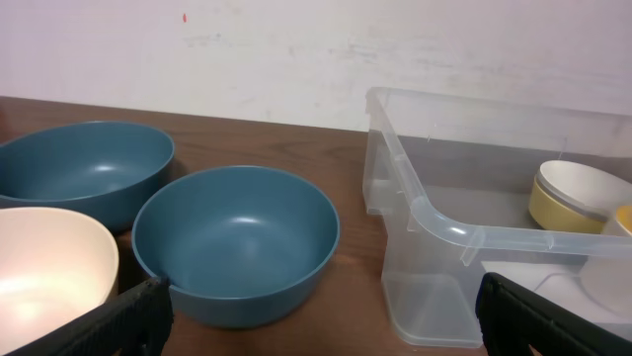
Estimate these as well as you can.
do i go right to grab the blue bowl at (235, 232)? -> No
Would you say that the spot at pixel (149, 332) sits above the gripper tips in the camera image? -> No
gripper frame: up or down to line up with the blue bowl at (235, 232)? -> Down
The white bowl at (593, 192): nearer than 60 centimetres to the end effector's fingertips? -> Yes
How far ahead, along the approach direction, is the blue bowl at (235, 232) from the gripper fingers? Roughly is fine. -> About 0.21 metres
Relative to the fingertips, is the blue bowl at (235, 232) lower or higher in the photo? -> Higher
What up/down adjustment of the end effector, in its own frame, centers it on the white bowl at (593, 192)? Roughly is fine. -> Down 0.11 metres
